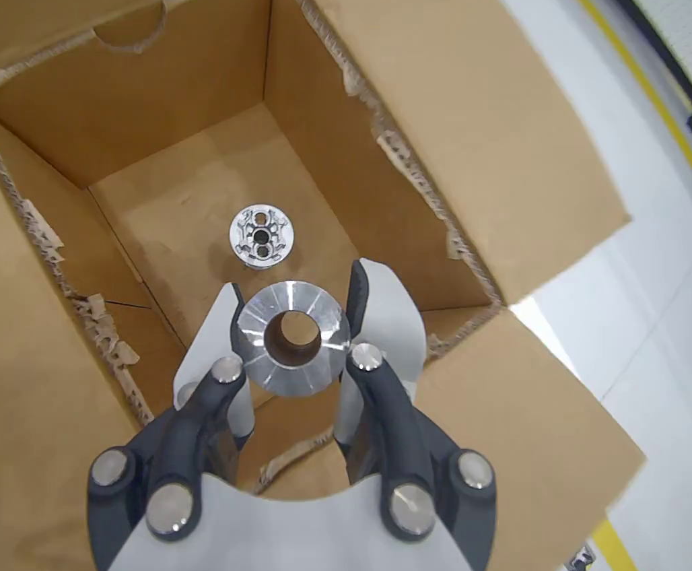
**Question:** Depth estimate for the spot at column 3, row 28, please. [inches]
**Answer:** 5.7 in

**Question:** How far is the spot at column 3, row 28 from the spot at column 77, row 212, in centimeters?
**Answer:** 13.6 cm

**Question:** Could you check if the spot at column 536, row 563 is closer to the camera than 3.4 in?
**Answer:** No

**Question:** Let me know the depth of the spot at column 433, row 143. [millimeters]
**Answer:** 226 mm

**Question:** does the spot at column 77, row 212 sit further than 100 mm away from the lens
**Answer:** Yes

